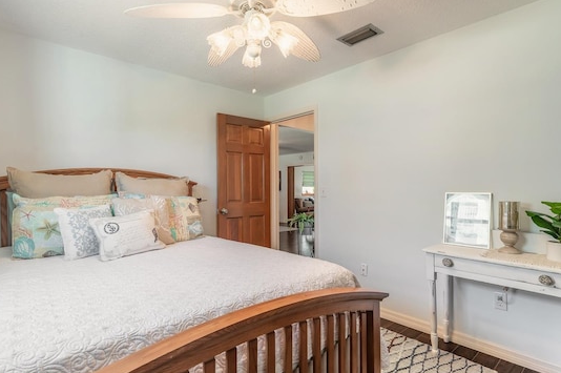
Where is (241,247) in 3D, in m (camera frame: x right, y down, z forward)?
(-0.29, 0.44, 2.14)

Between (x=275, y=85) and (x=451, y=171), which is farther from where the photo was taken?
(x=275, y=85)

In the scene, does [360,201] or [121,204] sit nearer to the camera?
[121,204]

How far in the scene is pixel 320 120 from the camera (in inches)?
131

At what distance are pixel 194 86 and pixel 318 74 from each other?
1.39 metres

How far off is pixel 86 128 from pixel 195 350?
8.21ft

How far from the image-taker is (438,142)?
8.11ft

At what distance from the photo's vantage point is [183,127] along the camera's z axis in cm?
325

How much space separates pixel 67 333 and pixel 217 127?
2736 millimetres

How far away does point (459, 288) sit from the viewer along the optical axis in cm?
237

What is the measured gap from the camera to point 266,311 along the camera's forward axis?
995mm

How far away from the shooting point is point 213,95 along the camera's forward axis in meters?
3.51

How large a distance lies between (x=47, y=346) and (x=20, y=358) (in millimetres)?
63

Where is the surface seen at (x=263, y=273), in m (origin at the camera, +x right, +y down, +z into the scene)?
(-0.09, 0.43, 1.47)

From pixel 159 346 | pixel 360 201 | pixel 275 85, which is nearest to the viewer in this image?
pixel 159 346

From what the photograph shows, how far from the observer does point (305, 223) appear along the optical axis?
8225 mm

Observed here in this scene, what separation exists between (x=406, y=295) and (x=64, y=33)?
3.53 m

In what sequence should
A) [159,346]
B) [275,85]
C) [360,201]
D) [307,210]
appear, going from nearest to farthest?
[159,346]
[360,201]
[275,85]
[307,210]

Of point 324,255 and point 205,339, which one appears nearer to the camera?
point 205,339

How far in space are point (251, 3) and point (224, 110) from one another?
81.5 inches

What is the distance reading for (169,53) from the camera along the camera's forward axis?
2642 millimetres

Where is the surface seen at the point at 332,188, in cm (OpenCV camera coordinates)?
(56, 2, 323)

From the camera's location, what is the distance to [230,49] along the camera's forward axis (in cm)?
192
